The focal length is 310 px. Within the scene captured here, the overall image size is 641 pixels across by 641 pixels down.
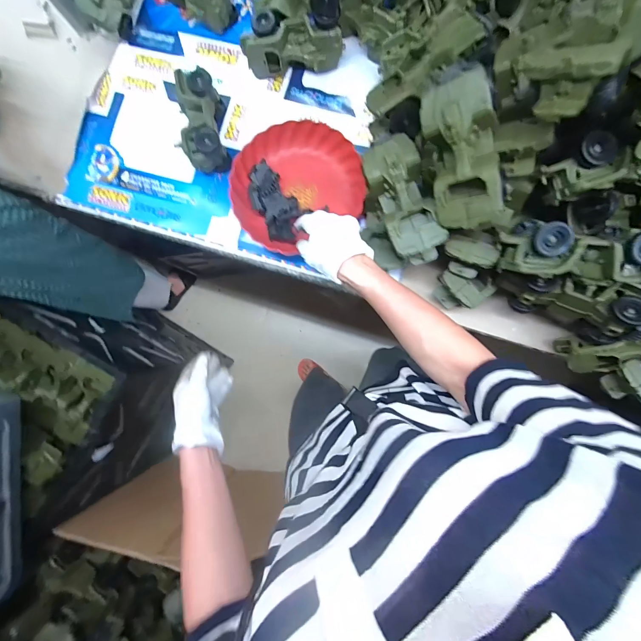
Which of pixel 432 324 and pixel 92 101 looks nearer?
pixel 432 324

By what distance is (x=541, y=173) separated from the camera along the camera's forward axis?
421mm

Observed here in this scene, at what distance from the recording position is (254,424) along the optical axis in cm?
127.6

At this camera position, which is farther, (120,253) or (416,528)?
(120,253)

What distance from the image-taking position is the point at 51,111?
674 mm

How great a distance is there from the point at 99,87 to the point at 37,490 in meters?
0.837

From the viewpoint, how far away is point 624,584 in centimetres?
13.5

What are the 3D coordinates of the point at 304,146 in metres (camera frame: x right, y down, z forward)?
(-0.030, -0.332, 0.600)

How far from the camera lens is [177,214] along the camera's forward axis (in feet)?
2.078

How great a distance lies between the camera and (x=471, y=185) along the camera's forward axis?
16.20 inches

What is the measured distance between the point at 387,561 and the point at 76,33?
3.454 feet

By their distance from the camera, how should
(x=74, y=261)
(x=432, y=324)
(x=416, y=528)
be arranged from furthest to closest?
(x=74, y=261) > (x=432, y=324) > (x=416, y=528)

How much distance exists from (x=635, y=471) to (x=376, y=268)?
306 millimetres

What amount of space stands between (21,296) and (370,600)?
888 mm

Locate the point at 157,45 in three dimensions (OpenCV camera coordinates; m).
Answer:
(-0.337, -0.567, 0.648)

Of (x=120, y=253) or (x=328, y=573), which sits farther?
(x=120, y=253)

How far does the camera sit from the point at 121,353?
773 mm

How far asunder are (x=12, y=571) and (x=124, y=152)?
0.887 meters

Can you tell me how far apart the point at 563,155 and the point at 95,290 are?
1111 millimetres

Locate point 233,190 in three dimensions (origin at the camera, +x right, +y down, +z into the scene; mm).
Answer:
(-161, -240, 578)

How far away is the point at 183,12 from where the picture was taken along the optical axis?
25.08 inches

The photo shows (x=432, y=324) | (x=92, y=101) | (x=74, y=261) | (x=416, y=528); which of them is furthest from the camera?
(x=74, y=261)

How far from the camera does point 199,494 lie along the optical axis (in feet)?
1.292
